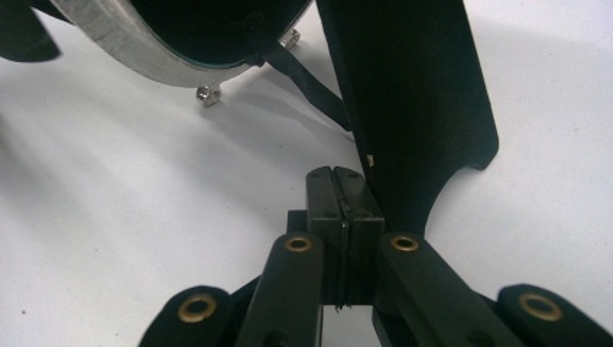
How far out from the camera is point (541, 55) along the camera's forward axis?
0.156 meters

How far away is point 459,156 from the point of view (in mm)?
108

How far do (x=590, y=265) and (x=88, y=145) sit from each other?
209 millimetres

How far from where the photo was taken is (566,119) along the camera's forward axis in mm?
134

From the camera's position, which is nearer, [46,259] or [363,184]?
[363,184]

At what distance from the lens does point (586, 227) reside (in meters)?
0.108

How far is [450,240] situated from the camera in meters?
0.110

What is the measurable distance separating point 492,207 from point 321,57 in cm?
11.2

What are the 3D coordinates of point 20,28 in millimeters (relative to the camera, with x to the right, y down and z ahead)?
(-73, -37, 80)

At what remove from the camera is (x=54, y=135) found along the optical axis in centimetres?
15.8

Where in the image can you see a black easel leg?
(412, 109)

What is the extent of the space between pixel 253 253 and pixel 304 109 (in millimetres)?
73

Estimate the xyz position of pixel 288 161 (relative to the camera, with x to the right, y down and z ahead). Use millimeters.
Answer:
(-8, -5, 135)

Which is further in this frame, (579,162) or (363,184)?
(579,162)

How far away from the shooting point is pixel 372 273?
0.246 ft

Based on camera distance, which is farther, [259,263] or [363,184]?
[259,263]

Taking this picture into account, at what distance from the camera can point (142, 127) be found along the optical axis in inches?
6.09

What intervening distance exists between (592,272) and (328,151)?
0.323ft
